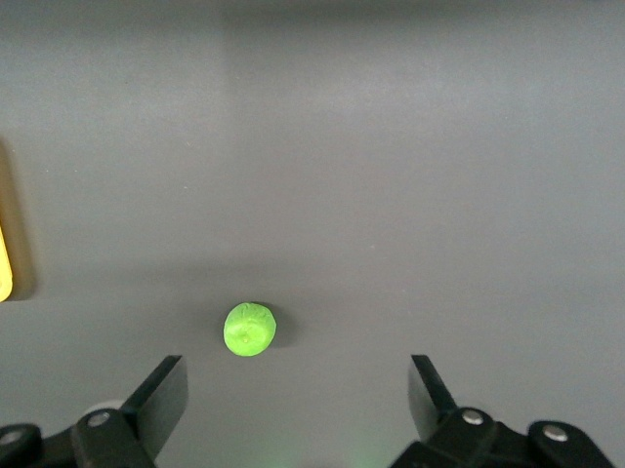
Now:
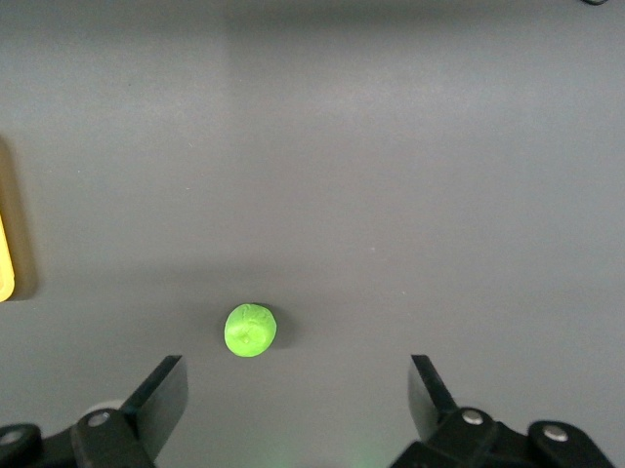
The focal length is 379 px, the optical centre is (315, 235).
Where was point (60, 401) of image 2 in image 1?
[59, 401]
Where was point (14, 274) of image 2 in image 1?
[12, 274]
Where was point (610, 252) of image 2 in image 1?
[612, 248]
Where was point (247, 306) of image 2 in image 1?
[246, 305]
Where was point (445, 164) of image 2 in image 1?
[445, 161]
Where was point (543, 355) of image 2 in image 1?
[544, 353]
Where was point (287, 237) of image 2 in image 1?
[286, 235]
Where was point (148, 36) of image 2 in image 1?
[145, 34]
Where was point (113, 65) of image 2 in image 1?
[110, 63]
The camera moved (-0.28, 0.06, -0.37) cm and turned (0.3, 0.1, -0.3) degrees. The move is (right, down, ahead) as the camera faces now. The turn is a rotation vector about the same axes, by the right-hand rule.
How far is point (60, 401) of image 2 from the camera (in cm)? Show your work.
Match in image 1: (59, 401)
Lens distortion: small
With the camera's turn undone = (59, 401) rotated by (-0.3, -0.1, 0.3) degrees = (57, 402)
Disparity in x = 57 − 60 = -3 px, too small to triangulate
Depth ≈ 64.0 cm
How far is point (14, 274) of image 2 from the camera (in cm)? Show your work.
Match in image 1: (12, 274)
Lens distortion: small
With the camera's turn undone = (12, 274) rotated by (-0.3, -0.1, 0.3) degrees = (11, 274)
Disparity in x = 11 − 14 = -3 px, too small to triangulate
Depth ≈ 59.1 cm
